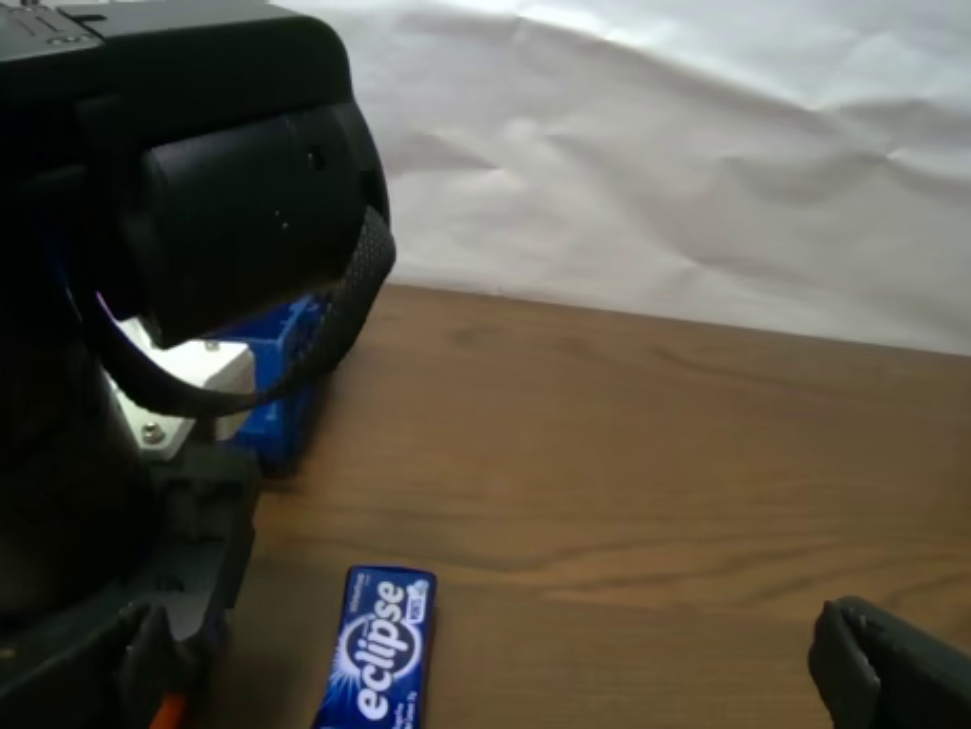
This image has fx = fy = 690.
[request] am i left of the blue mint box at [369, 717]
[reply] no
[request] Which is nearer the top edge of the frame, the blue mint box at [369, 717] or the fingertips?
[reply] the fingertips
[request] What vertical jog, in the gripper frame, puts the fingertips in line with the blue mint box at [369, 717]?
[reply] down by 136mm
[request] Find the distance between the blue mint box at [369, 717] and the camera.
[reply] 234mm
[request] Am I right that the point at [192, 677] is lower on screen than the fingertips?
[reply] yes
